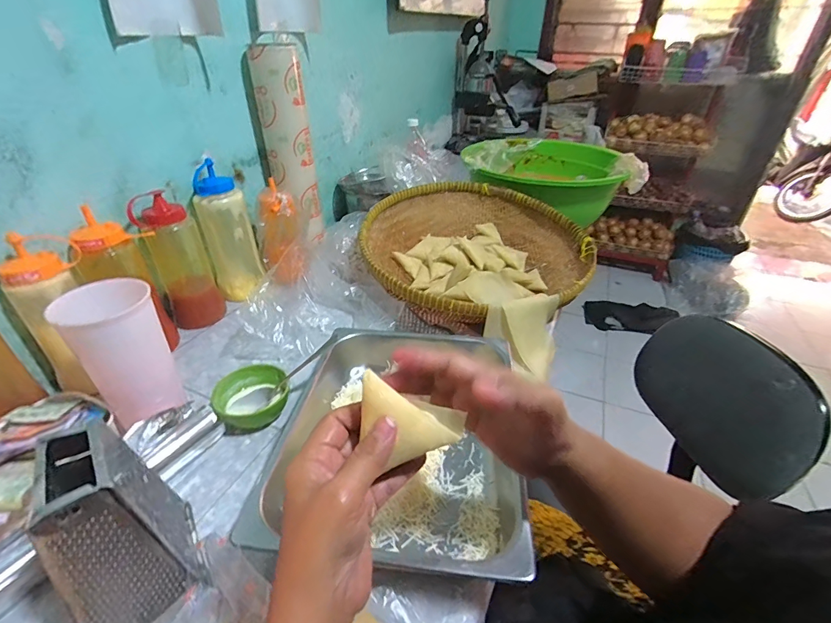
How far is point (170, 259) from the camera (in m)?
0.61
